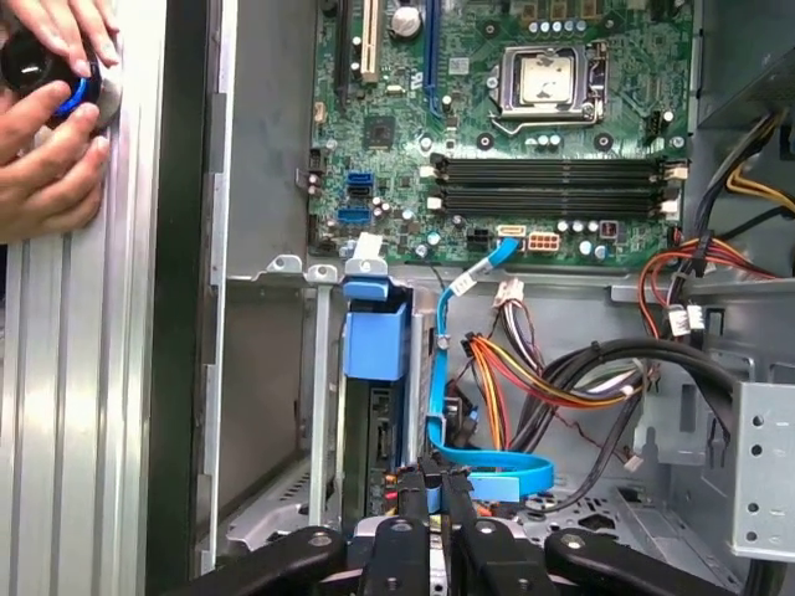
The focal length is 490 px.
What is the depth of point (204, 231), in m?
0.20
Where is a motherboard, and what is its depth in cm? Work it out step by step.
Pixel: (476, 123)
Edges: (313, 129), (686, 134)
Size in the image = sqrt((686 - 313)**2 + (134 - 129)**2) = 373 px
Actual size ~ 25.0 cm
Depth = focal length * actual size / size in the image = 490 * 25.0 / 373 = 32.8 cm
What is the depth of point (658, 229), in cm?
31.4
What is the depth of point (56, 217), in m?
0.38
